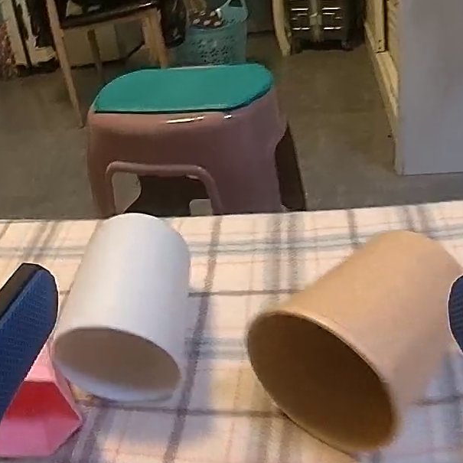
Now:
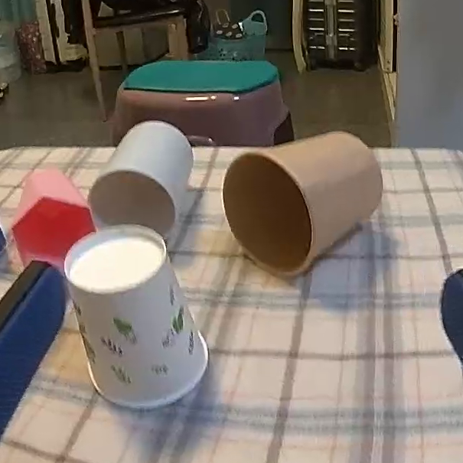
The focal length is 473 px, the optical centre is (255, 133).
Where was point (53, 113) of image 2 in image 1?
[28, 122]
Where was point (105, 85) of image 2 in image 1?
[78, 87]
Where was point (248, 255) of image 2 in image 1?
[287, 414]
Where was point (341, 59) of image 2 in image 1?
[327, 39]
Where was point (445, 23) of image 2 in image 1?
[449, 2]
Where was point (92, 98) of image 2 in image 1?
[66, 101]
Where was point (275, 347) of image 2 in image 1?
out of view
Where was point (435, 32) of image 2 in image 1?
[438, 13]
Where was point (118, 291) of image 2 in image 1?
out of view
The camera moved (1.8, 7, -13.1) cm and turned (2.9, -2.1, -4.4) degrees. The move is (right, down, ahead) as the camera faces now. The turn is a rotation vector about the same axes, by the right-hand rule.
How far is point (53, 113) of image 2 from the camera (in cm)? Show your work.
In image 1: (28, 122)
Lens distortion: too large to triangulate
Depth ≈ 216.5 cm
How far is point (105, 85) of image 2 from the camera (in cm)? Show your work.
In image 1: (78, 87)
Lens distortion: too large to triangulate
Depth ≈ 241.1 cm
